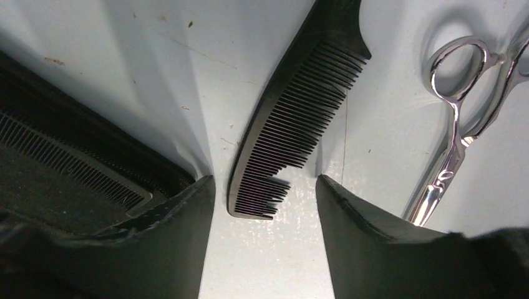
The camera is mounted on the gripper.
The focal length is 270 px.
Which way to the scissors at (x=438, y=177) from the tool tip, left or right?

right

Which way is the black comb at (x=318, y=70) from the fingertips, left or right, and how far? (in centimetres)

right 2.3

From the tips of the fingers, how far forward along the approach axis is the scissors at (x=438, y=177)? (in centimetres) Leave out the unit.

0.5

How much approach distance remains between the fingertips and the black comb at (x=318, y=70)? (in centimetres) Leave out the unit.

1.8

